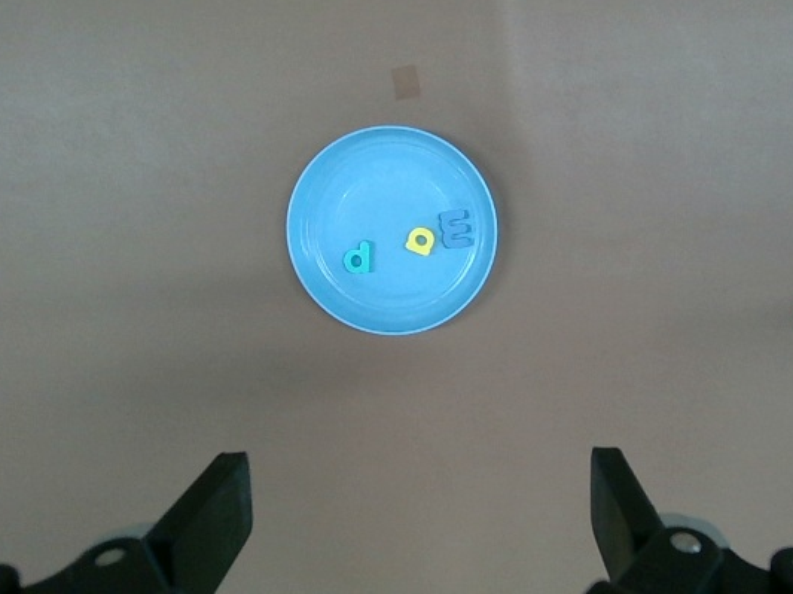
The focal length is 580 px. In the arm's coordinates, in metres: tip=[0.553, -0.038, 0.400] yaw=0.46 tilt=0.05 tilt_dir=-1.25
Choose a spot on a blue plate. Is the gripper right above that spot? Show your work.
Blue plate: at (390, 215)
Spot straight below the gripper: (452, 250)
Error right in the picture ≈ -0.060 m
Error up in the picture ≈ 0.035 m
Picture right, in the arm's axes = (cos(yaw), sin(yaw)) = (cos(0.46), sin(0.46)) = (0.896, 0.444)
Picture up, in the arm's axes = (-sin(yaw), cos(yaw)) = (-0.444, 0.896)
Move = error right × picture right + error up × picture up = -0.060 × (0.896, 0.444) + 0.035 × (-0.444, 0.896) = (-0.069, 0.005) m
Goal = tip + move = (0.553, -0.038) + (-0.069, 0.005) = (0.484, -0.033) m
Length of the move = √((-0.069)² + 0.005²) = 0.069 m
Lined up (within 0.02 m)? 0.069 ≥ 0.02, so no
